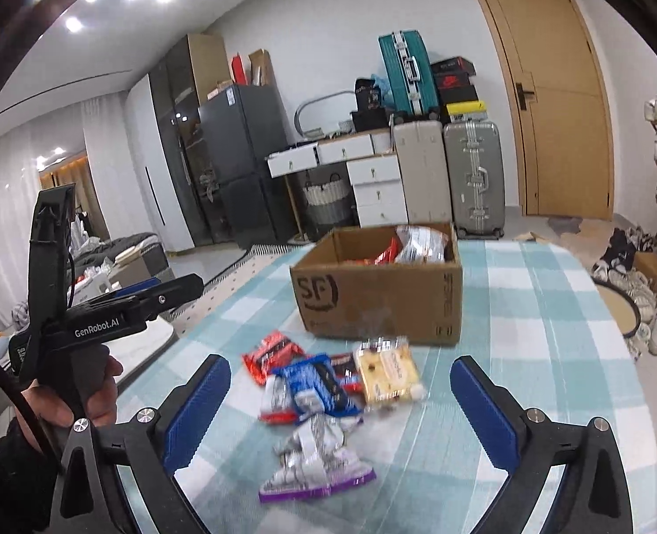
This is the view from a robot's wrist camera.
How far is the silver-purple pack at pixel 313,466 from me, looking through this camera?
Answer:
The camera is 17.9 centimeters from the silver-purple pack at pixel 313,466.
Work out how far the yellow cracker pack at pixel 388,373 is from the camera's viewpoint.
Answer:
That's 28.1 centimeters.
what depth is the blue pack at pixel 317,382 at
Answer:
Roughly 26.5 centimeters from the viewpoint.
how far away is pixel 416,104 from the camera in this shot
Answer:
Around 169.0 centimeters.
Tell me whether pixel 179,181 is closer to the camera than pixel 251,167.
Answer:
No
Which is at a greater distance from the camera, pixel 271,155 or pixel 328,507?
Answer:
Pixel 271,155 lies farther out.
